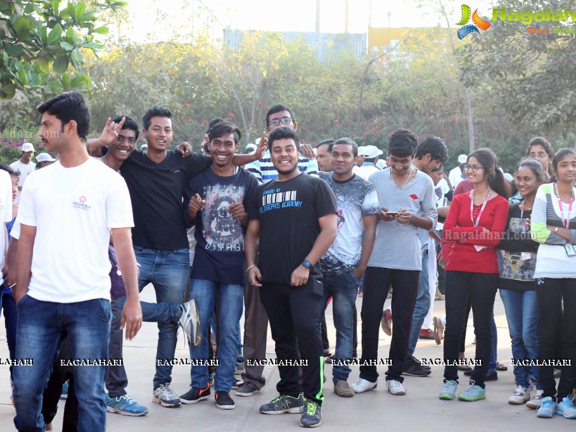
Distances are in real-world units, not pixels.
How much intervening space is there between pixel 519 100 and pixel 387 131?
8.95 m

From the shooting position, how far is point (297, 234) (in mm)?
5489

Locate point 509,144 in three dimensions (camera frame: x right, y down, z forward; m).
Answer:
(6.63, -2.13, 21.98)

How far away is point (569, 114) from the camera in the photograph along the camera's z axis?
13.7 metres

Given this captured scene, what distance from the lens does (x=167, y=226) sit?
574 centimetres

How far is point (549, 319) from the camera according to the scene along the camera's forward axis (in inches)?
223

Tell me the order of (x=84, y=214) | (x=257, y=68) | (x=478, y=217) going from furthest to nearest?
(x=257, y=68)
(x=478, y=217)
(x=84, y=214)

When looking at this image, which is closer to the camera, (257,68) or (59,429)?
(59,429)

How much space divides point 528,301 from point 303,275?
200cm

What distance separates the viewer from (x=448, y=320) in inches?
242

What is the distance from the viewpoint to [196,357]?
5.80m

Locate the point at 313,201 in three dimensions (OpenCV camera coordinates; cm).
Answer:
(19, -11, 550)

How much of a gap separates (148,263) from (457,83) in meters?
20.0

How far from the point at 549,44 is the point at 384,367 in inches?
399

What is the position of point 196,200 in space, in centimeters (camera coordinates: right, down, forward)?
(-71, -12, 569)

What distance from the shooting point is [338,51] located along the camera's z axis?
2789 centimetres

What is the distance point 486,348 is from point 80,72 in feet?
13.7

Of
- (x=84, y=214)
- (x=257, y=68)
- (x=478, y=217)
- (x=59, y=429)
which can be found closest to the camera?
(x=84, y=214)

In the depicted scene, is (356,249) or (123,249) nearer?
(123,249)

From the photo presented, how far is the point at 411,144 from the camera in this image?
621 cm

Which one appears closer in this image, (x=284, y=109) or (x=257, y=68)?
(x=284, y=109)

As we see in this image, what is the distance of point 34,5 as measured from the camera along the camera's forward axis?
6.02 meters

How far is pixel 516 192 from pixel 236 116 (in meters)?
18.9
